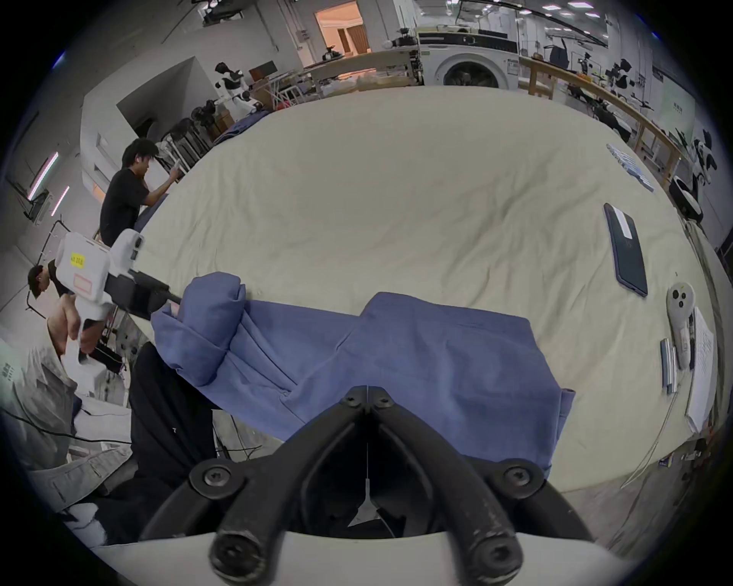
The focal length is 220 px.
Can you measure the spot at pixel (328, 193) to the spot at pixel (183, 352)? Report lengths in inches. A rough figure will do. Number only.
12
Can you measure the spot at pixel (436, 375) to the spot at pixel (351, 220)? Report lengths in inches. A rough figure will do. Number only.
9
Can you measure the spot at pixel (518, 372) to the spot at pixel (358, 116)? Report lengths in inches. A rough figure will do. Number only.
27
What distance is the spot at pixel (351, 220) from the camera at? Report lengths in inches. A rough figure will do. Number only.
12
I need to know: is the spot at pixel (358, 116) over 50 inches from the camera?
No.
what is distance of the spot at pixel (436, 375) to the camera
Report lengths in inches. A rough figure will do. Number only.
7
